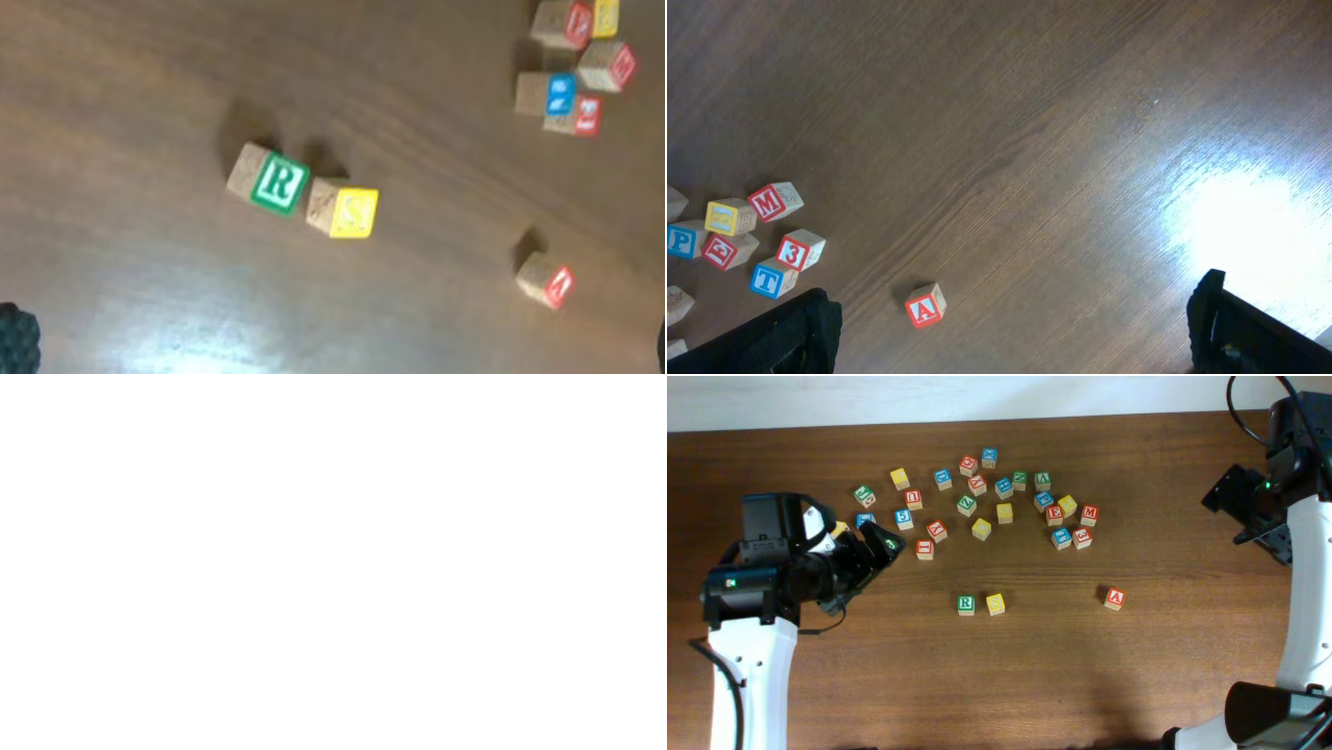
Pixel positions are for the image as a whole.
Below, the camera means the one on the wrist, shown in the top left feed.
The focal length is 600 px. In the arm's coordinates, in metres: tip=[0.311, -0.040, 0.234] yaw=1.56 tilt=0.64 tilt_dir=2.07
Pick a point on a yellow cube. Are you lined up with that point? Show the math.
Yellow cube: pixel (344, 213)
Spot straight below the gripper: (61, 123)
Error right in the image ≈ 0.153 m
Error up in the image ≈ -0.062 m
Image right, in the arm's axes = (cos(yaw), sin(yaw)) = (cos(1.56), sin(1.56)) = (0.011, 1.000)
Image up, in the arm's axes = (-sin(yaw), cos(yaw)) = (-1.000, 0.011)
Move = error right × image right + error up × image up = 0.153 × (0.011, 1.000) + (-0.062) × (-1.000, 0.011) = (0.064, 0.152) m
Goal = tip + move = (0.311, -0.040) + (0.064, 0.152) = (0.375, 0.112) m
Length of the move = √(0.064² + 0.152²) = 0.165 m
Lined up (within 0.02 m)? 0.165 ≥ 0.02, so no
